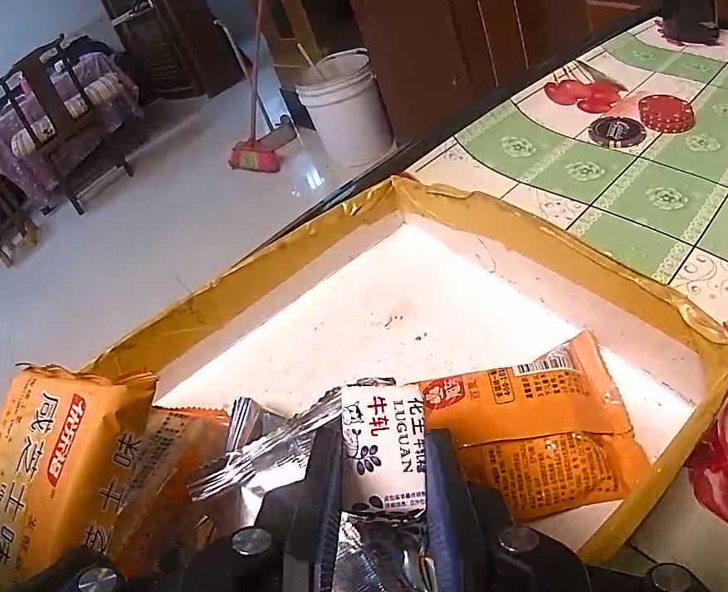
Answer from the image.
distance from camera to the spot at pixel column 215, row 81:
133.7 inches
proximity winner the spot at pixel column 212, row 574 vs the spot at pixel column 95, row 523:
The spot at pixel column 212, row 574
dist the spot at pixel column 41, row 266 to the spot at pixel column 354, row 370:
107.8 inches
